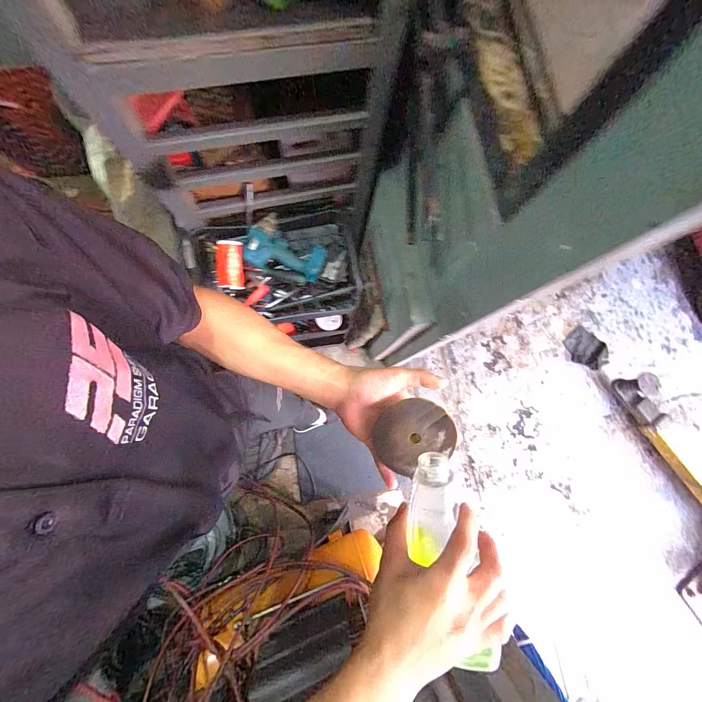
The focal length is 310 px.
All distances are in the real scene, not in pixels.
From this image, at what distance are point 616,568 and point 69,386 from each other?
2.03 meters

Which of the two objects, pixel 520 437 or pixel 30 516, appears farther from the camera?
pixel 520 437

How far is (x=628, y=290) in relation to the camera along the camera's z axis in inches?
59.67

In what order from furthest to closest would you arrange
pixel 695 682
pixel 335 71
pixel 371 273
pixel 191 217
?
pixel 695 682 → pixel 371 273 → pixel 191 217 → pixel 335 71

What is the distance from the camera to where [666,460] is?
1346 millimetres

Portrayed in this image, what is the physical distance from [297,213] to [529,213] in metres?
0.61

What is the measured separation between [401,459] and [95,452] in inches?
11.59

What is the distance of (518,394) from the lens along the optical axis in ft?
4.69

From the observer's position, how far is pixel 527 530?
1.31 m

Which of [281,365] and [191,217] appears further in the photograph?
[191,217]

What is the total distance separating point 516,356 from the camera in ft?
4.81

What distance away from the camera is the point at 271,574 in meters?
0.96

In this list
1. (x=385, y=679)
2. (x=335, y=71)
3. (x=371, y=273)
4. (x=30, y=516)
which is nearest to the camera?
(x=30, y=516)

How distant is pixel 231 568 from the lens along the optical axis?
3.585ft

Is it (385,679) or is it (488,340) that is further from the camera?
(488,340)

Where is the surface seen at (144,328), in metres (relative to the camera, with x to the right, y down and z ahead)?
(-0.213, -0.023, 0.315)

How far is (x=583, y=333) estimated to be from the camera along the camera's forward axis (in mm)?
1493

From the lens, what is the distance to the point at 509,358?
1.46 meters

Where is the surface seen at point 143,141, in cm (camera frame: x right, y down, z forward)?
(-36.3, -36.7, 53.4)

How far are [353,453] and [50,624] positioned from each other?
1.16 m

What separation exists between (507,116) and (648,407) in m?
1.54

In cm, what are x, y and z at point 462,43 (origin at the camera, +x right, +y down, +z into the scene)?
(15.1, -41.5, 41.3)

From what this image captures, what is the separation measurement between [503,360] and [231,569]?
1.42 metres
